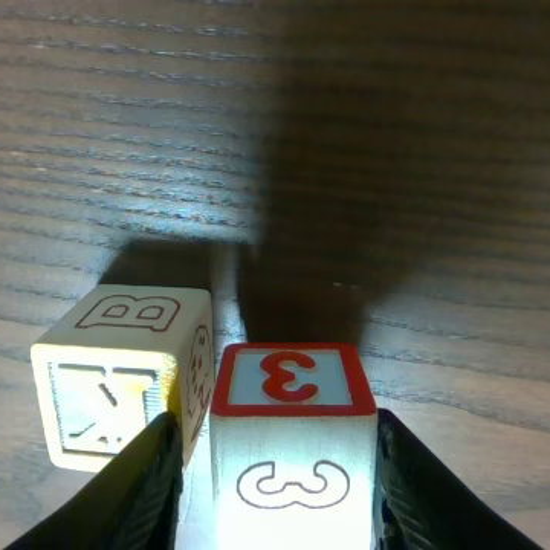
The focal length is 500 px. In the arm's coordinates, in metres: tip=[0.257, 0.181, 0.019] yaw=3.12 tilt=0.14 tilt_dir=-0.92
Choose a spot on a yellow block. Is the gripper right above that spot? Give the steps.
Yellow block: at (119, 382)
Where the gripper would land: (266, 454)
Offset right in the picture ≈ -0.028 m
Offset up in the picture ≈ 0.012 m
Picture right, in the arm's axes = (cos(yaw), sin(yaw)) = (cos(3.12), sin(3.12)) = (-1.000, 0.022)
Picture up, in the arm's axes = (-sin(yaw), cos(yaw)) = (-0.022, -1.000)
Move = offset right * picture right + offset up * picture up = -0.028 * (-1.000, 0.022) + 0.012 * (-0.022, -1.000) = (0.028, -0.013) m
Goal = tip + move = (0.257, 0.181) + (0.028, -0.013) = (0.285, 0.168) m
Length of the move = sqrt(0.028^2 + (-0.013)^2) = 0.031 m
Lined up (within 0.02 m)? 0.031 >= 0.02, so no
